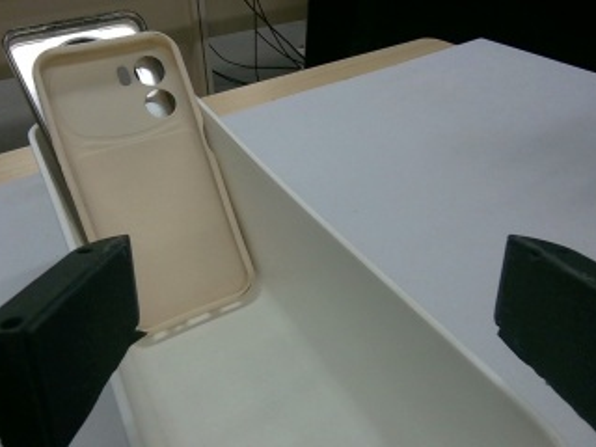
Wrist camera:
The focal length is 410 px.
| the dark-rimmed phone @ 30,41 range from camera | 0.214 m |
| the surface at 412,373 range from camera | 0.155 m |
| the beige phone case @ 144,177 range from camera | 0.237 m |
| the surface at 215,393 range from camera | 0.207 m |
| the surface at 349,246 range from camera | 0.161 m |
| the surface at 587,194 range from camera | 0.351 m |
